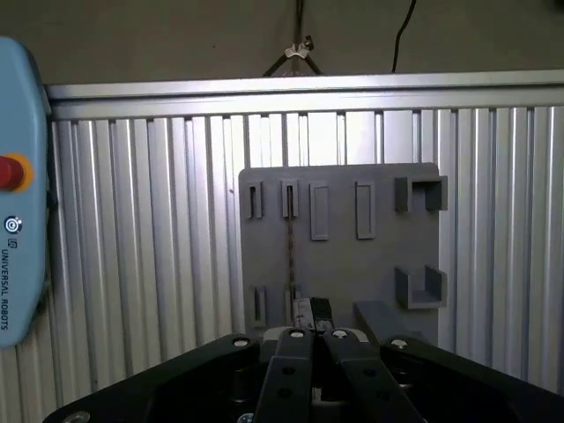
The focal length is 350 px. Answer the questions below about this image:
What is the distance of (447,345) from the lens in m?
0.378

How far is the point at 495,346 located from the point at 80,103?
516 millimetres

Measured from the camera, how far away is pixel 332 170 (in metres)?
0.356

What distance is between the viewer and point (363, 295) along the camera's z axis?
0.368 metres

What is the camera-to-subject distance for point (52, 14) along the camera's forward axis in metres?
1.102

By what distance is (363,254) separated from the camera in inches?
14.32

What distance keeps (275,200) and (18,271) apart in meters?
0.258

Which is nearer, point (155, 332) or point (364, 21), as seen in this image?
point (155, 332)

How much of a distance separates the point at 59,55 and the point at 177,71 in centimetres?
38.7

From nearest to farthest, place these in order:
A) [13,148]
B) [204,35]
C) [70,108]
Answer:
[13,148], [70,108], [204,35]

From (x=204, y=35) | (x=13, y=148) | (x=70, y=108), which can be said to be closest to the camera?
(x=13, y=148)

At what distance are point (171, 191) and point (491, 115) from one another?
1.140 feet

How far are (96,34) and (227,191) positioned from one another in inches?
41.94

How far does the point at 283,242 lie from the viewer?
1.189ft

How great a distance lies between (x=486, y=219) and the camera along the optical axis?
14.49 inches

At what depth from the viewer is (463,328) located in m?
0.377

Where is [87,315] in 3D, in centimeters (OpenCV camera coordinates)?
(-21.4, 10.9, 37.9)

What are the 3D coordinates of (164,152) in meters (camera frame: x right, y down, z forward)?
(-0.123, -0.065, 0.363)

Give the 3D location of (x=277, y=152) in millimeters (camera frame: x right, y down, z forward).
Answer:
(-6, -66, 363)

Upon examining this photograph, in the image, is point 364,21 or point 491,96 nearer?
point 491,96

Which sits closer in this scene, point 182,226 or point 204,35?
point 182,226

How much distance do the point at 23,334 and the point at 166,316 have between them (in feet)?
0.446

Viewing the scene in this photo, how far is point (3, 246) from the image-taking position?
0.328 m
